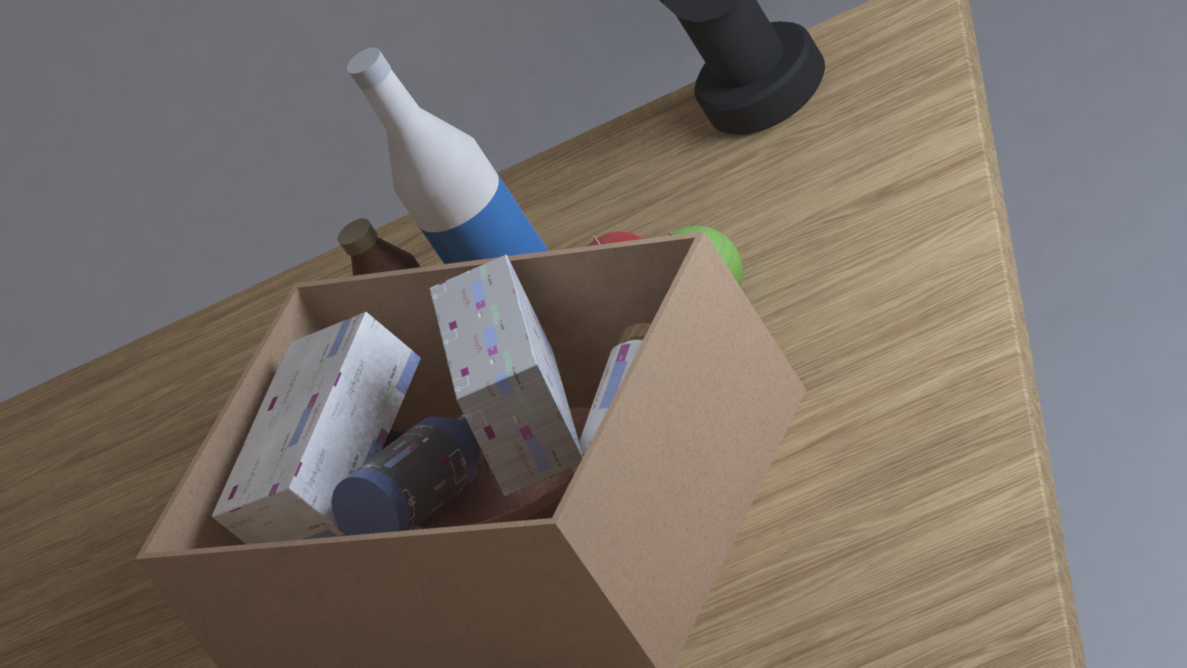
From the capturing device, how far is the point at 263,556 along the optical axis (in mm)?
3601

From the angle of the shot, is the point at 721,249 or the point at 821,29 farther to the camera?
the point at 821,29

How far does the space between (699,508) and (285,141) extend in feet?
8.227

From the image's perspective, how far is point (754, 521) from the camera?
3614 millimetres

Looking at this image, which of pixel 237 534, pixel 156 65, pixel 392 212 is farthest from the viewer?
pixel 156 65

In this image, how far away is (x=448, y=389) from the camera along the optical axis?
386.7cm

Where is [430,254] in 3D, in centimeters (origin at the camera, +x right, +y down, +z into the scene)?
(-13.9, -6.8, 411.9)

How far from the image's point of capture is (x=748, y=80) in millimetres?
3997

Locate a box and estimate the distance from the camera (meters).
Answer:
[505, 375], 3.535 meters

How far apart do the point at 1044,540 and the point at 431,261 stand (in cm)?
84.6

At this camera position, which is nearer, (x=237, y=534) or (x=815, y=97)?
(x=237, y=534)

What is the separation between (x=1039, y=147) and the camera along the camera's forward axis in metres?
5.196

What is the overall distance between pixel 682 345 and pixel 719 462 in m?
0.095

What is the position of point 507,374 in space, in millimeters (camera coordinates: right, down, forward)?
(-63, 29, 3536)

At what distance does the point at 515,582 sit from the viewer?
3504 mm

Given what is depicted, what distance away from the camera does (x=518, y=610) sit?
352.8cm

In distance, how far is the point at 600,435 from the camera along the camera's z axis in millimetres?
3486

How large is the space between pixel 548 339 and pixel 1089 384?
1.204m
